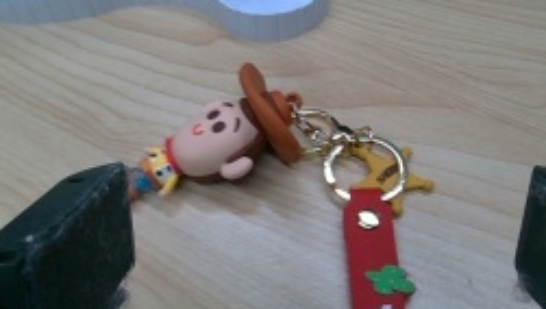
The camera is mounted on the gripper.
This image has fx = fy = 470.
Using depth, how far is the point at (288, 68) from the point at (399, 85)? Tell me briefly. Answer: About 2.0 inches, straight-line.
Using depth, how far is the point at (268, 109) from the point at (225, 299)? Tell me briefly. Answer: About 2.5 inches, straight-line.
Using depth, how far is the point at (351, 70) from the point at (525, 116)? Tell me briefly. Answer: About 3.0 inches, straight-line.
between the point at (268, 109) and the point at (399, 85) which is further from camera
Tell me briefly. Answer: The point at (399, 85) is farther.
